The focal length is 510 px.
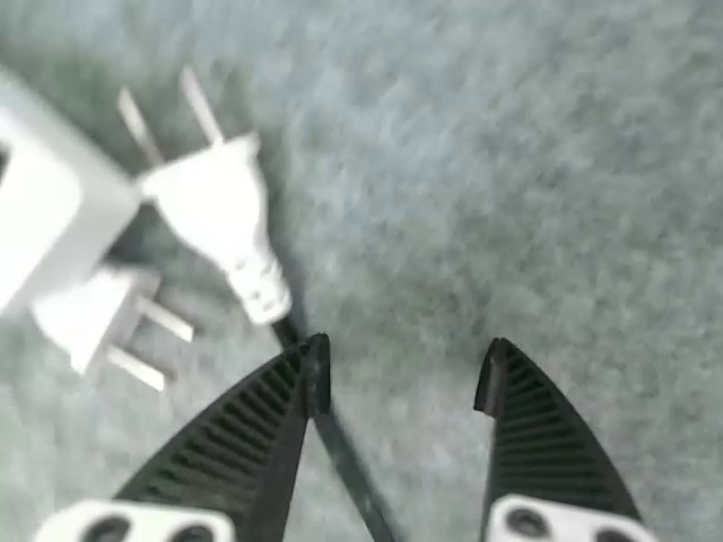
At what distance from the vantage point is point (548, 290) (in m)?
0.125

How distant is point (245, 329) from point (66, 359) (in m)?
0.044

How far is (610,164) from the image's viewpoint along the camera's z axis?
116mm

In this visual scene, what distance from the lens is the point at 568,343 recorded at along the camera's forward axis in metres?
0.130

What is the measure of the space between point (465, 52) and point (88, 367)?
10.4 cm

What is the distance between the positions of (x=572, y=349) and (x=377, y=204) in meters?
0.062

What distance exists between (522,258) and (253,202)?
6.4 cm

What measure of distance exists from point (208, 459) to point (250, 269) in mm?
39

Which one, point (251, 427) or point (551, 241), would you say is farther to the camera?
point (551, 241)

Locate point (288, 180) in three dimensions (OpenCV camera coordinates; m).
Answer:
(-0.019, -0.020, 0.114)

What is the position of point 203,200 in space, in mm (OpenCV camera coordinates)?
(-34, -14, 101)

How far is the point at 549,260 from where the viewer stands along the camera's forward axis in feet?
0.402

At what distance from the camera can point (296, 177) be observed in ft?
0.373

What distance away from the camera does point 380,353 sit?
12.8cm

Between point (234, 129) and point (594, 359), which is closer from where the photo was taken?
point (234, 129)

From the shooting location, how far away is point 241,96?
10.8 centimetres

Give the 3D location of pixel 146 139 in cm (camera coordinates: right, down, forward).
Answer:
(-4.8, -2.8, 10.9)

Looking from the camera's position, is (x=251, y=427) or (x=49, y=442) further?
(x=49, y=442)

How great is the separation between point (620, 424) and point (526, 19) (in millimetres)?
104

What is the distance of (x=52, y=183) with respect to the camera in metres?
0.085

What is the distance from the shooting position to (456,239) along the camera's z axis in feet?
0.393
